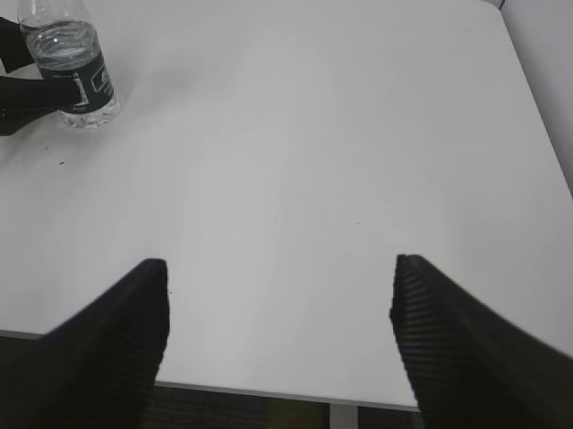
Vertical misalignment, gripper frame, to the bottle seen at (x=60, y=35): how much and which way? up: 4.4 cm
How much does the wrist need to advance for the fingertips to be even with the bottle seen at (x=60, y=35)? 30.3 cm
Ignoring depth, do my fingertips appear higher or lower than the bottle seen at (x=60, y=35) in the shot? lower
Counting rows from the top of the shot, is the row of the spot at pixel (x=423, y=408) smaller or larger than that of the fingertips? larger
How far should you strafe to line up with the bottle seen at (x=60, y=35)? left: 18.3 cm
